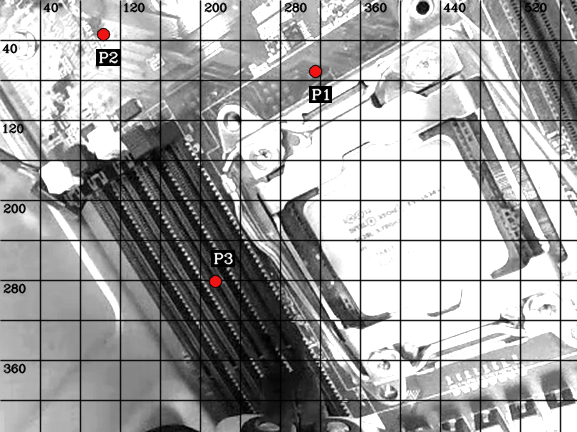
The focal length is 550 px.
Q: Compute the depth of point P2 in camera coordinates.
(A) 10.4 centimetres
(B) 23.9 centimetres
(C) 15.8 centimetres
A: C
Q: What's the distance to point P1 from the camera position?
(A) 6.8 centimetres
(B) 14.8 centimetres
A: B
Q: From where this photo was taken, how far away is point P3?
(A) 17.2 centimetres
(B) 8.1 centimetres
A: A
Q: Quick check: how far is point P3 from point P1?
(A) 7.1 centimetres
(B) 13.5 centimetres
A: A
